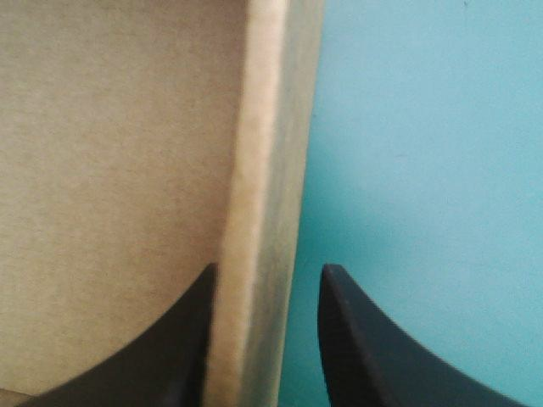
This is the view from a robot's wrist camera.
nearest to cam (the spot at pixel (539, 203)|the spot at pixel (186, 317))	the spot at pixel (186, 317)
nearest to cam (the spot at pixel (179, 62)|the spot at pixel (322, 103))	the spot at pixel (179, 62)
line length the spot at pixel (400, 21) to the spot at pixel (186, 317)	145mm
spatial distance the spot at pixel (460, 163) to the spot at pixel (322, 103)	62mm
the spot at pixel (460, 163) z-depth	176mm
